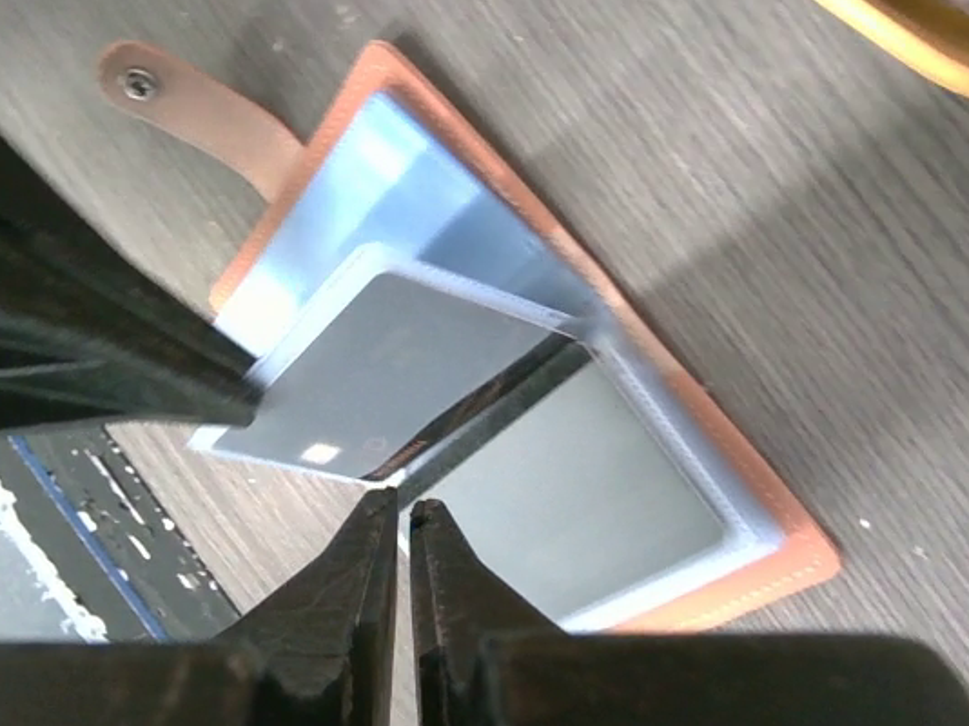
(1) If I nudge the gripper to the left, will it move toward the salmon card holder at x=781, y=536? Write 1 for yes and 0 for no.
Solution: 0
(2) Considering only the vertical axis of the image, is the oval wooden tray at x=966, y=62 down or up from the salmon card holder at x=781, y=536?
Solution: up
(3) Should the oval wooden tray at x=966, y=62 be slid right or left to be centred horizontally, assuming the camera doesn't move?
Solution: left
